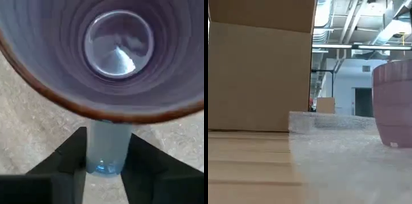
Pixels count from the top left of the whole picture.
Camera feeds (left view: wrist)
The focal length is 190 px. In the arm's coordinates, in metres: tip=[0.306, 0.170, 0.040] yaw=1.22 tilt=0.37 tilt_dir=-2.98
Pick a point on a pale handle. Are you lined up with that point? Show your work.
Pale handle: pixel (107, 148)
Going straight down, the gripper lands at: (103, 135)
Gap right in the picture ~ 0.005 m
Gap up in the picture ~ 0.002 m
Picture right, in the arm's axes = (cos(yaw), sin(yaw)) = (cos(1.22), sin(1.22)) = (0.344, 0.939)
Picture up, in the arm's axes = (-sin(yaw), cos(yaw)) = (-0.939, 0.344)
Move = gap right * picture right + gap up * picture up = 0.005 * (0.344, 0.939) + 0.002 * (-0.939, 0.344) = (0.000, 0.005) m
New position = tip + move = (0.306, 0.170) + (0.000, 0.005) = (0.306, 0.175) m
Length of the move = sqrt(0.000**2 + 0.005**2) = 0.005 m
Lined up (within 0.02 m)? 0.005 < 0.02, so yes
